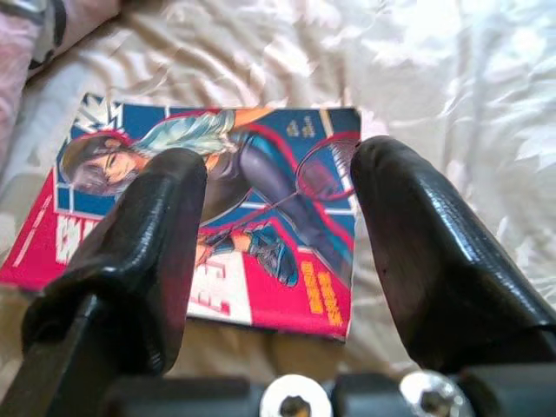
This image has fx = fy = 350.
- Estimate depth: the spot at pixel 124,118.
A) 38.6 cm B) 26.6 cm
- B)
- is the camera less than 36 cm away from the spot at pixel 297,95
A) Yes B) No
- A)
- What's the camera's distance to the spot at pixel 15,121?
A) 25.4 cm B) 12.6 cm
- A)
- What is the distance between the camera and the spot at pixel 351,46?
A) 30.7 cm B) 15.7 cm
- A)
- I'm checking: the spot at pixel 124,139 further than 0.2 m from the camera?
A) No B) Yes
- B)
